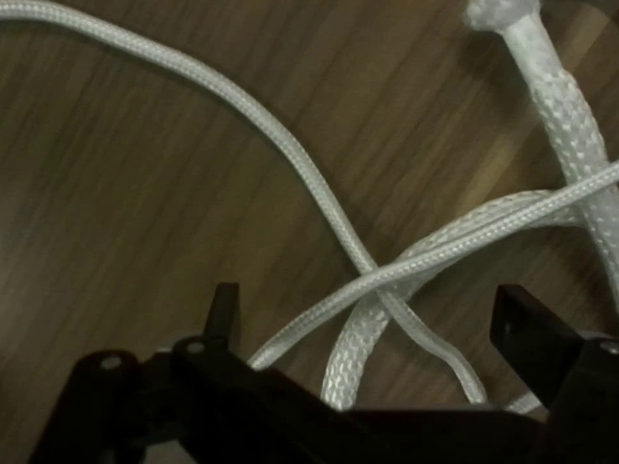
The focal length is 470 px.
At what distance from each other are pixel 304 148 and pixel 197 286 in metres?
0.067

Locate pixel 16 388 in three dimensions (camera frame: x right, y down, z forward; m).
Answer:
(-0.115, 0.062, 0.179)

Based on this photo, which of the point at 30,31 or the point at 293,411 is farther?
the point at 30,31

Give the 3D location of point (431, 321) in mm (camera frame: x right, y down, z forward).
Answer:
(49, 36, 196)

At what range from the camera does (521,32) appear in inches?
6.35

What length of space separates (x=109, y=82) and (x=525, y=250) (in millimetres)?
172

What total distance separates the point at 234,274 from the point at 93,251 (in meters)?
0.054

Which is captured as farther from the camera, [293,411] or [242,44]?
[242,44]

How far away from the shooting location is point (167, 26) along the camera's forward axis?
16.6 centimetres

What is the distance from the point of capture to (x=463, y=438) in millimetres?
90

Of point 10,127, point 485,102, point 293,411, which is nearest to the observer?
point 293,411

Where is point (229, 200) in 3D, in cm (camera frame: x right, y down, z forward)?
(-3.0, -1.2, 17.8)

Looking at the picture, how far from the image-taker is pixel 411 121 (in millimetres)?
182

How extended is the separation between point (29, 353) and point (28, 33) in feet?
0.390

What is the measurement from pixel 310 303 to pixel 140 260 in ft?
0.224

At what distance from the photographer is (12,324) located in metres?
0.175

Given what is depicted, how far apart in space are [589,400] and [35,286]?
17.7 centimetres

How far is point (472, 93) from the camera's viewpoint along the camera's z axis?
18.3cm

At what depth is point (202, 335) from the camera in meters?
0.121

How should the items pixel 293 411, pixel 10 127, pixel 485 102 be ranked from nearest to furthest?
pixel 293 411 < pixel 10 127 < pixel 485 102

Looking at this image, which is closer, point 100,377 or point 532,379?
point 100,377

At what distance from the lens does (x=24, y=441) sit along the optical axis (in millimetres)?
183

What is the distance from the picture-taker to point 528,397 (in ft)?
0.665
